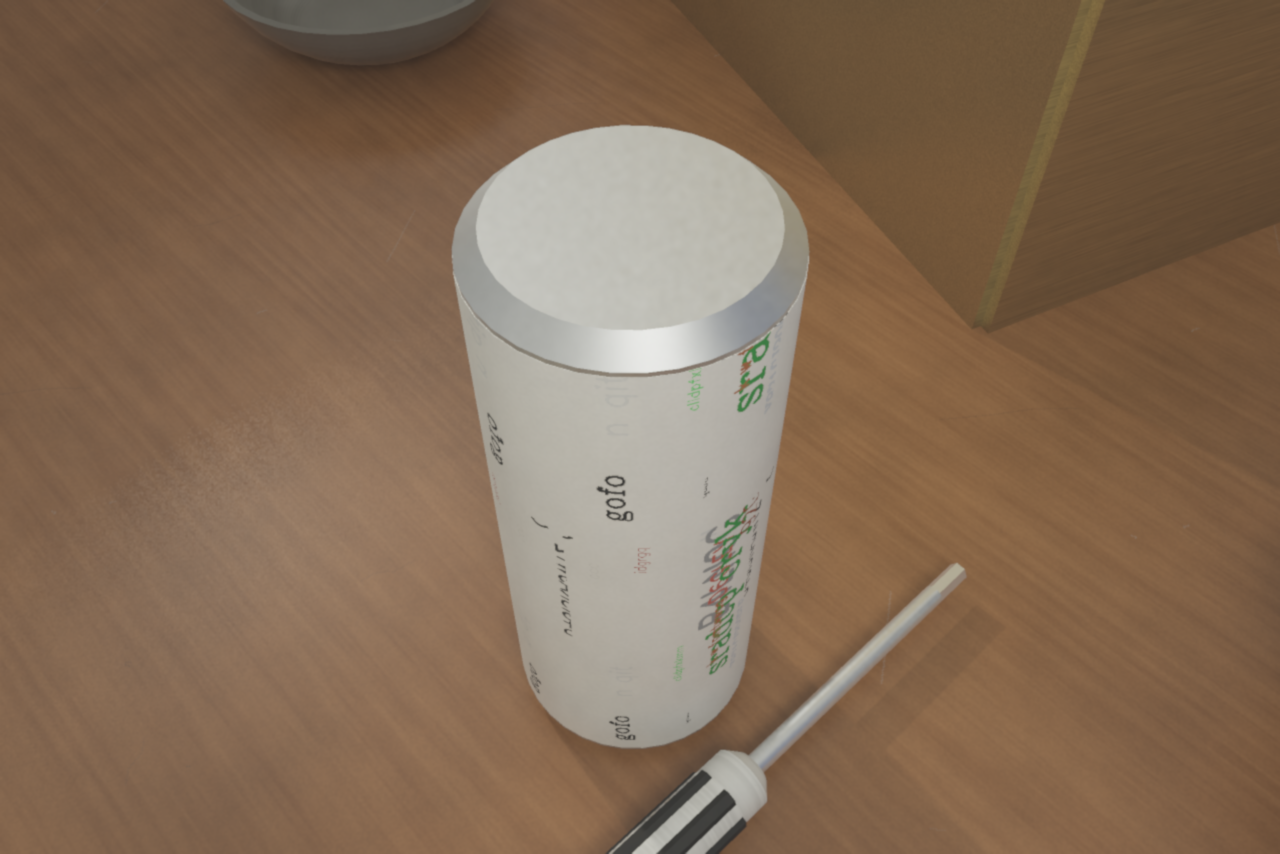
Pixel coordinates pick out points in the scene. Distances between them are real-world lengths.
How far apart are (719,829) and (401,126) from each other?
0.27 meters

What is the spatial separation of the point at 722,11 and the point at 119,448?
0.847 feet

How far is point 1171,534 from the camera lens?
287 mm

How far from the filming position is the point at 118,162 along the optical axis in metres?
0.38

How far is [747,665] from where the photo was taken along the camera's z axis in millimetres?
264

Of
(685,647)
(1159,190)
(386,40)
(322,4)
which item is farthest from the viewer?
(322,4)

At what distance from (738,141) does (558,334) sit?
0.855 ft

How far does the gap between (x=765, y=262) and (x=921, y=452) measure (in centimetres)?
16.2

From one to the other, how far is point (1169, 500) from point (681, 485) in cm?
18.2

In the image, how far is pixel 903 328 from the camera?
13.13 inches

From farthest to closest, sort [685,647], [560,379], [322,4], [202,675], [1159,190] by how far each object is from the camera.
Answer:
[322,4], [1159,190], [202,675], [685,647], [560,379]

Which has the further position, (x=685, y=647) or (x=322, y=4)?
(x=322, y=4)

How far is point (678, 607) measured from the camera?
0.20 meters

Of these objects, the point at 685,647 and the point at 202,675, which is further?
the point at 202,675

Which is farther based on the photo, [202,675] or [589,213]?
[202,675]

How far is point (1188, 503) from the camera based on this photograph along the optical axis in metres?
0.29

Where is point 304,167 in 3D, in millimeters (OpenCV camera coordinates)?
(-115, -89, 382)

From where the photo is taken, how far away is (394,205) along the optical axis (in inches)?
14.53

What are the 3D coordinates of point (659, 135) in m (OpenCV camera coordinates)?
(0.003, -0.046, 0.175)

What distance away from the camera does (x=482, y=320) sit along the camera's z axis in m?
0.15

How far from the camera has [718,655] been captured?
0.740 feet

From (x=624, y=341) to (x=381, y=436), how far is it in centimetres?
17.4

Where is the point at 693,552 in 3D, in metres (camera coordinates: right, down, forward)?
(0.009, 0.021, 0.187)
